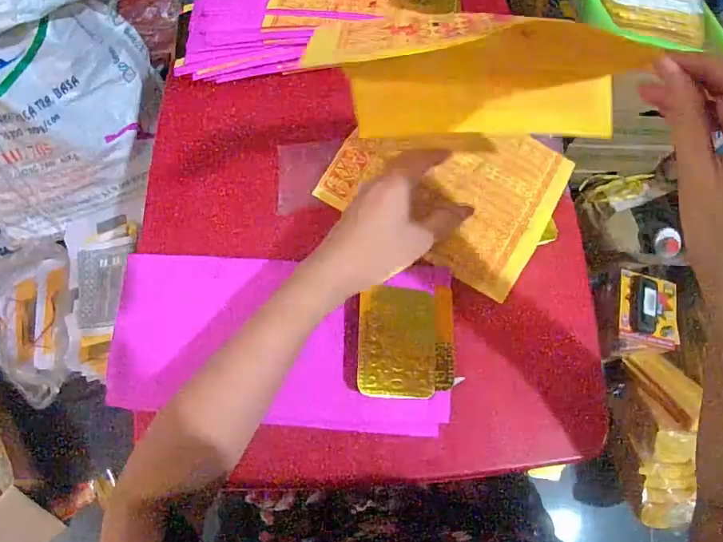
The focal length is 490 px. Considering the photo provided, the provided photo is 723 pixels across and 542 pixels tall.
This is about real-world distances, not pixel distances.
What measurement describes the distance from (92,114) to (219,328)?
563 mm

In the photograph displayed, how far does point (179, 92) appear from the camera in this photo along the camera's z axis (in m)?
0.51

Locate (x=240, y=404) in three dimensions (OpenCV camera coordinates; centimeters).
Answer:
(-8.5, 9.2, 32.8)

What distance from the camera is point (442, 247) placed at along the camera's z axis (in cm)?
44.5

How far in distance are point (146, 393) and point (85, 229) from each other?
2.000 feet

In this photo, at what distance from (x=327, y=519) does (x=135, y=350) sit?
243 millimetres

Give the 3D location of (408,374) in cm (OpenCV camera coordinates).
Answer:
(3.9, 8.5, 39.6)

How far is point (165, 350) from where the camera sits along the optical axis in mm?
420

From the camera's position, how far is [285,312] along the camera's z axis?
0.35 metres

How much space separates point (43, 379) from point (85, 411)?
0.11 m

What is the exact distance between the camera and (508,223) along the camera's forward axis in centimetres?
45.0

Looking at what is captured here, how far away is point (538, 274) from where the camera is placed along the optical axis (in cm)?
44.3

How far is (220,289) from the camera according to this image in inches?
17.33

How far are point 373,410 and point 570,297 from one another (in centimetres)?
21.7

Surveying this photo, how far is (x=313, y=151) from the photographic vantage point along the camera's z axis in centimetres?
48.1

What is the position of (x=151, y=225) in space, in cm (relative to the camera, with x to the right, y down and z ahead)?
(-21.4, -5.4, 47.4)

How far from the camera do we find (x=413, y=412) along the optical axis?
38.7 centimetres

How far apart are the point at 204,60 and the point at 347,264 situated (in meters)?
0.32
